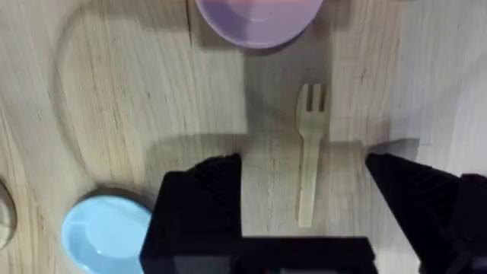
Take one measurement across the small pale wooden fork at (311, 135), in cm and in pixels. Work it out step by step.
Physical span ~ 9.9 cm
Edges: (311, 83), (313, 209)
Span in pixels = sqrt((313 - 311)**2 + (209 - 83)**2) = 126 px
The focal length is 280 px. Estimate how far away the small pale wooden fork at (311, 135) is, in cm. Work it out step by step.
Distance = focal length * physical span / span in pixels = 280 * 9.9 / 126 = 22.0 cm
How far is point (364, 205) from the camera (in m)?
0.222
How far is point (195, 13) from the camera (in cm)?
17.6
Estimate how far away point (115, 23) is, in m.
0.178
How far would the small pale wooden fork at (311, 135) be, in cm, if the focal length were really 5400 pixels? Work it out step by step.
Distance = focal length * physical span / span in pixels = 5400 * 9.9 / 126 = 424.3 cm
